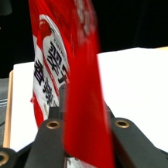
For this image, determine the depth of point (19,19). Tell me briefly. Somewhere near 97.1 centimetres.
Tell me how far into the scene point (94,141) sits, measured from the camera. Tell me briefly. It's 6.6 centimetres away.
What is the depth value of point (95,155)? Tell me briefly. About 6.6 centimetres.
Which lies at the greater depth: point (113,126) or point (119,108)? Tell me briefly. Point (119,108) is the more distant one.
